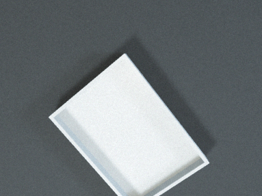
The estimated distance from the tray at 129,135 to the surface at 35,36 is 100 mm.
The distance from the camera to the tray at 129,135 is 190 mm.
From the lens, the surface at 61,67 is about 188 mm away.
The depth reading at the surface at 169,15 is 177 mm.
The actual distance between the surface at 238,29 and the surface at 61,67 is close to 128 mm.
